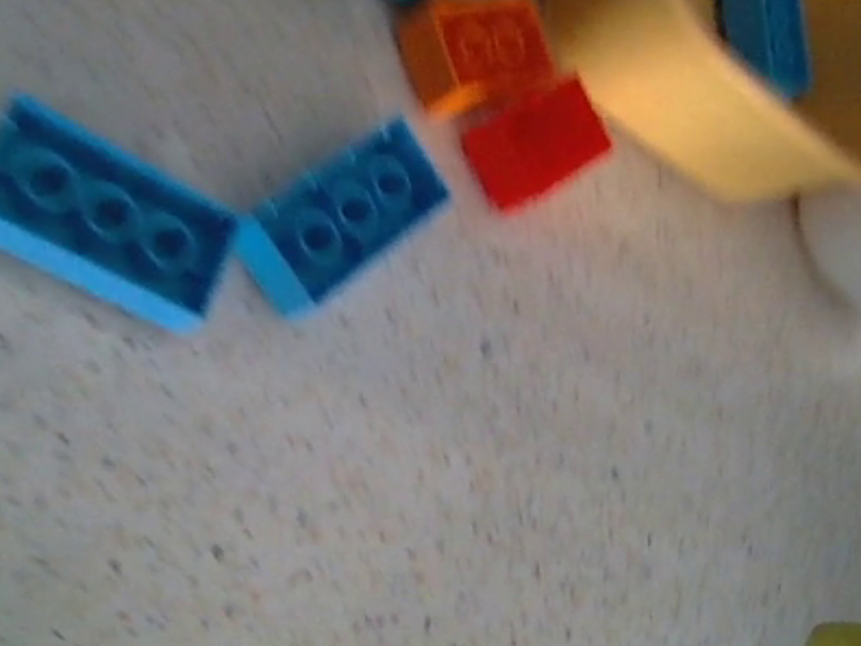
range to the red lego at pixel (x=535, y=142): 286 mm
the red lego at pixel (x=535, y=142)–the orange lego at pixel (x=470, y=44) distance: 39 mm
grip width for the red lego at pixel (x=535, y=142): 31 mm
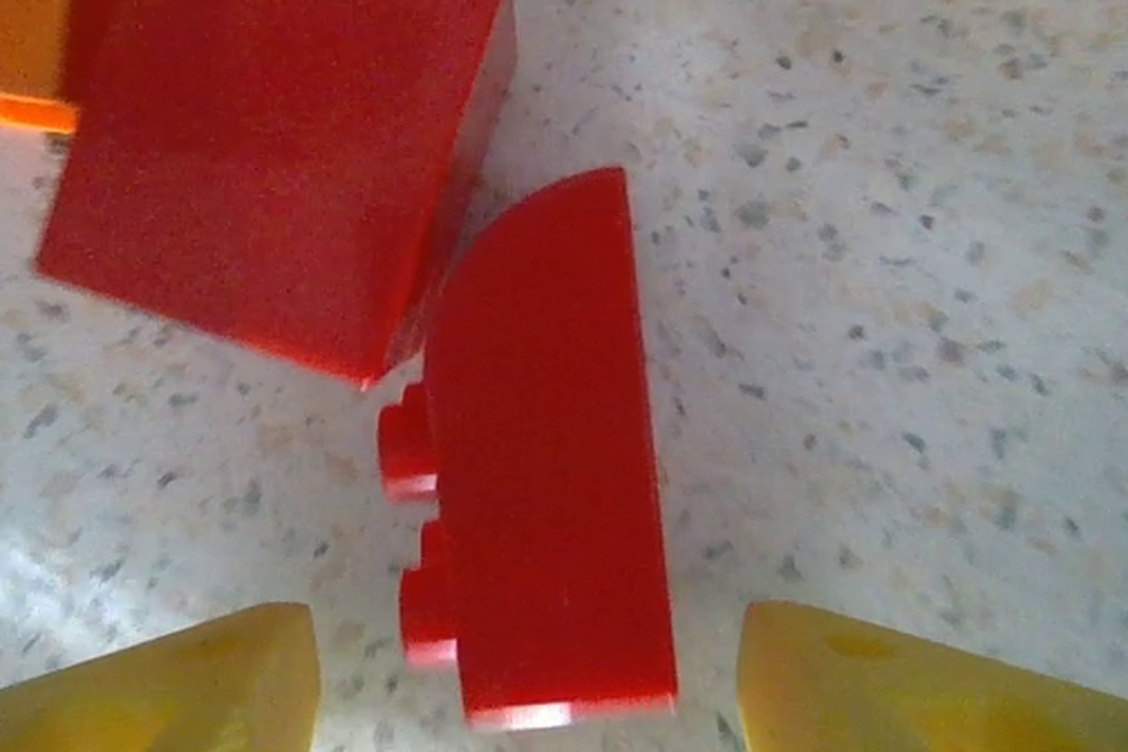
range to the red curved lego at pixel (x=544, y=448): 74 mm
the red curved lego at pixel (x=544, y=448)–the bigger red lego at pixel (x=276, y=135) distance: 35 mm
grip width for the red curved lego at pixel (x=544, y=448): 25 mm
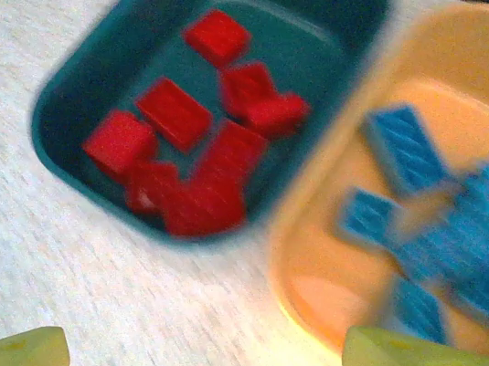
range to the yellow-orange tray at pixel (x=308, y=263): 246 mm
the red bricks at pixel (x=173, y=112)–the blue bricks at pixel (x=404, y=144) distance: 163 mm
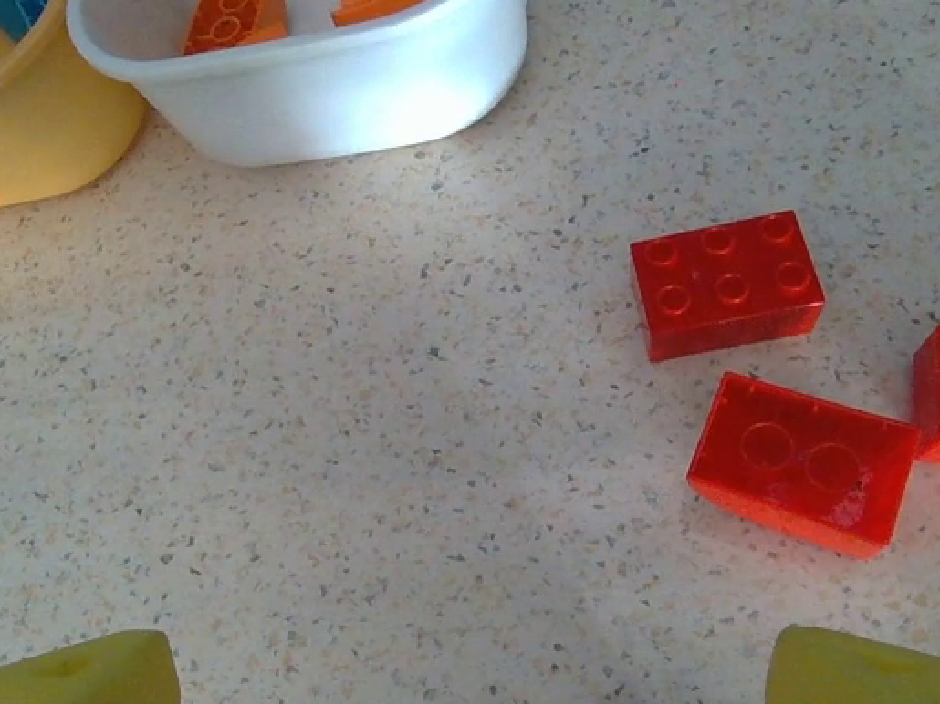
range to the six-stud red brick: 198 mm
